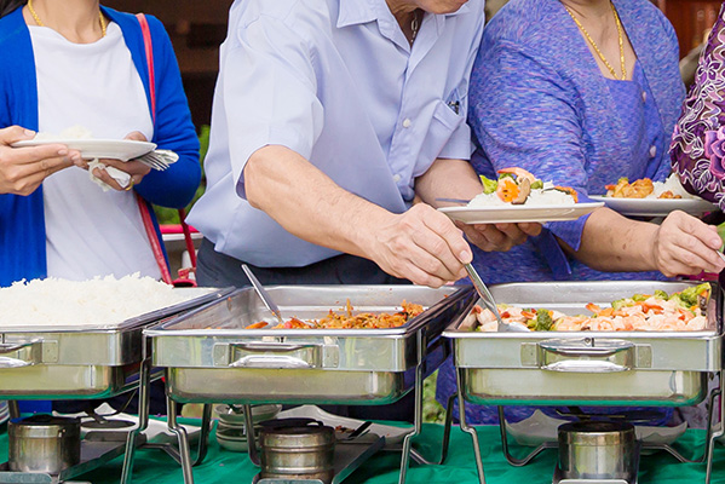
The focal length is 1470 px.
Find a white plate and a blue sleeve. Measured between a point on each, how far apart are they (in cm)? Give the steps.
White plate: pixel (551, 426), depth ≈ 200.4 cm
Blue sleeve: pixel (529, 122), depth ≈ 224.6 cm
Gap in the image plane ≈ 43.5 cm
Depth gap = 224.6 − 200.4 = 24.2 cm
Distance = √(gap in the image plane² + depth gap²) = √(43.5² + 24.2²) = 49.8 cm
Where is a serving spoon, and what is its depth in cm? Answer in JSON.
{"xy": [490, 301], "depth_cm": 191.1}
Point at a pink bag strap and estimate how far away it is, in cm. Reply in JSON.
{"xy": [143, 202], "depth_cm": 255.8}
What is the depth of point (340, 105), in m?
2.16
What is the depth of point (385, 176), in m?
2.23
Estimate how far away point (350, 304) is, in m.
2.12
